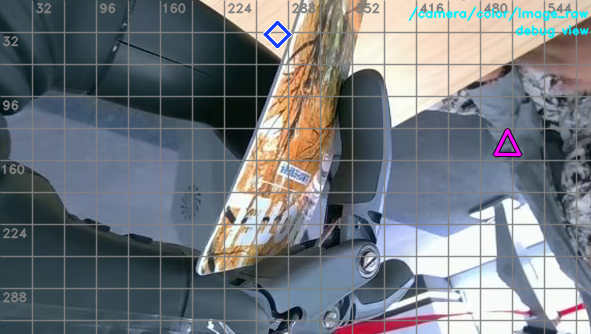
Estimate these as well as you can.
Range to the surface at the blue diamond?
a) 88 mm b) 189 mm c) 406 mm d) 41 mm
c

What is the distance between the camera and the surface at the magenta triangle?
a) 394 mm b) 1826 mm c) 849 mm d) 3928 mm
c

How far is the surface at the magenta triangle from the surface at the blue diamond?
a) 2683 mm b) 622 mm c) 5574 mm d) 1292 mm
b

